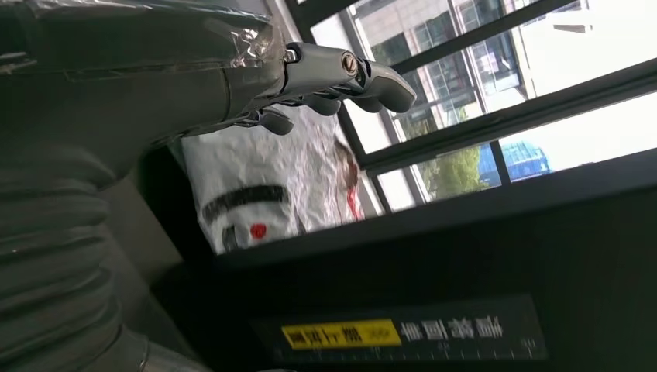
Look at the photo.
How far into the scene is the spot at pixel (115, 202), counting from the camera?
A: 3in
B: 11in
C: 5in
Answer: B: 11in
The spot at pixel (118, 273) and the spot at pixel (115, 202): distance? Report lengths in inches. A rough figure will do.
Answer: 2in
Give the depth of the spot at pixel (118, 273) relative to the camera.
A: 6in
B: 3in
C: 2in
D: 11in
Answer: D: 11in
